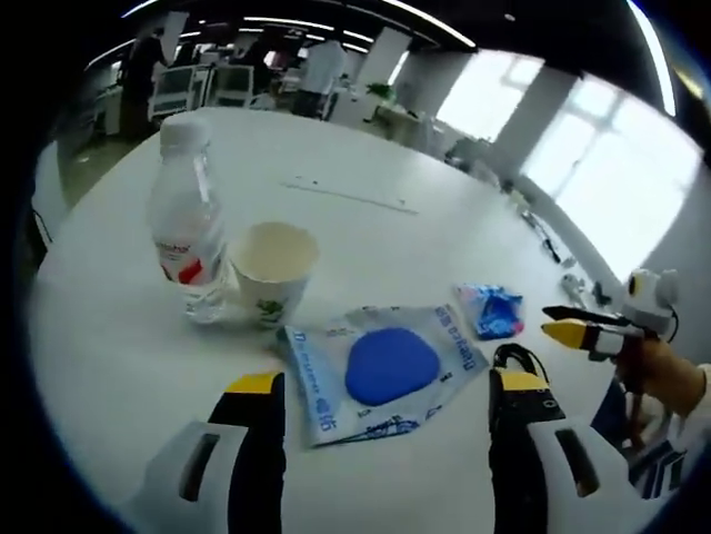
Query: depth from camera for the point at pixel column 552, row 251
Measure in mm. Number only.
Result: 890
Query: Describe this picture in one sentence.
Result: A two-jawed gripper with yellow tips points at a white table holding a clear bottle, a paper cup and blue-and-white packets, with an office-like room behind.
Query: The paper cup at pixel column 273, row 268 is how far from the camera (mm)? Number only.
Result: 182
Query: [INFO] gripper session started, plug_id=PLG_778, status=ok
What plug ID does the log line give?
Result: The plug ID in the log line is PLG_778.
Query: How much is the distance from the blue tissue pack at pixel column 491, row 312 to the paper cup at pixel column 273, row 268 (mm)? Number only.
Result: 328
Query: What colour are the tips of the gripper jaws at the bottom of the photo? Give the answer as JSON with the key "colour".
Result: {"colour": "yellow"}
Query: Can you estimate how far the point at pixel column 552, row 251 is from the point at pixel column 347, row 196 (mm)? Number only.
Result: 996
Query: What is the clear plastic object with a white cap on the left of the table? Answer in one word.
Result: Bottle
